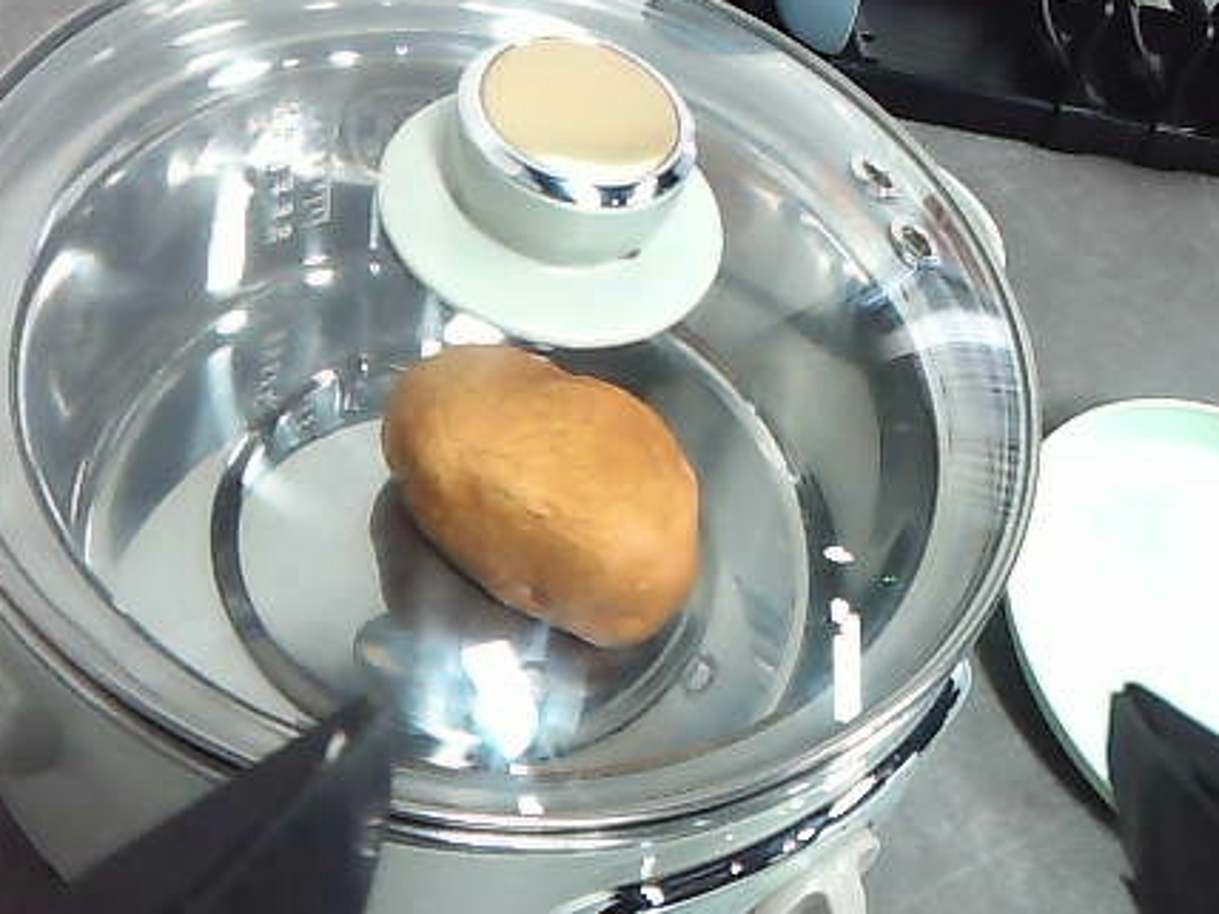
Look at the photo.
the potato depth value: 312 mm
the potato length estimate: 88 mm
the potato - width: 60 mm
